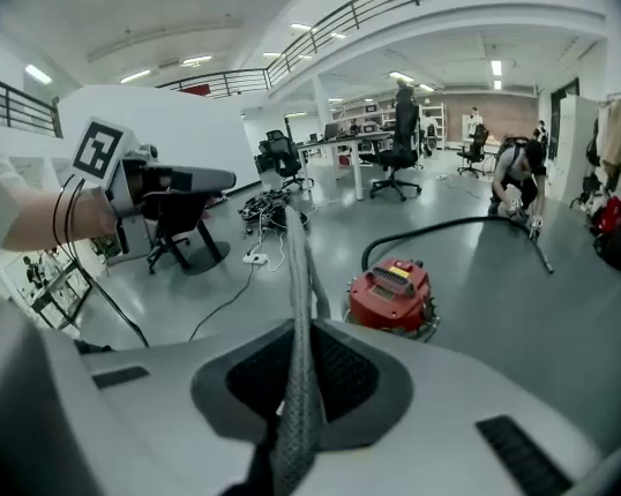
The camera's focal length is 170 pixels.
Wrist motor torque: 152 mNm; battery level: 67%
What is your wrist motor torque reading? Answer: 152 mNm
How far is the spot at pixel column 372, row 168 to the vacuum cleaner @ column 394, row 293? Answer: 3.55 m
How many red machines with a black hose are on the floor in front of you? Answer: There is one red machine with a black hose.
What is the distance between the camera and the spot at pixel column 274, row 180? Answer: 4.25 m
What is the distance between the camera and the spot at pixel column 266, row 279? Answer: 1.24 m
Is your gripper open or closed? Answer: The gripper on the left looks closed, though its fingertips are hard to make out clearly.
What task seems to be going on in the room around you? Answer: Someone seems to be setting up or using a red vacuum cleaner to clean the floor.
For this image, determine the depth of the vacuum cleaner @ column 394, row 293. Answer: 0.45 m
